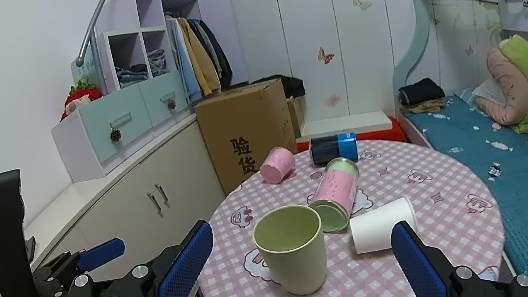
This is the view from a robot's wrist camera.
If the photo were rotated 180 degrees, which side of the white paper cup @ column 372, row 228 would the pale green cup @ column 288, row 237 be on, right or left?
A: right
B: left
A

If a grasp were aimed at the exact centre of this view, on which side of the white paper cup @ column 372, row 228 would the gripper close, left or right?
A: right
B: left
B

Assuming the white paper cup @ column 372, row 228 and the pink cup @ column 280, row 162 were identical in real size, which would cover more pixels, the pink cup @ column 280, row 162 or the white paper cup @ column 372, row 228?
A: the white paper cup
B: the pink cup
A

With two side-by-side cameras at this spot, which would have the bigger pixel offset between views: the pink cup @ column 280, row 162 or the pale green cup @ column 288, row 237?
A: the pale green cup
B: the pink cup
A

